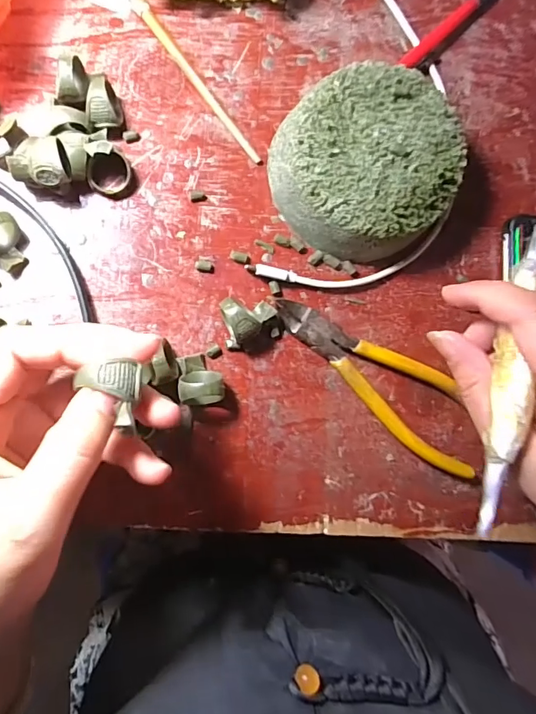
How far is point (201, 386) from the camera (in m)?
0.25
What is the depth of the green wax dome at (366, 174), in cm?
27.7
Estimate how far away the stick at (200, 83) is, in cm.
29.6
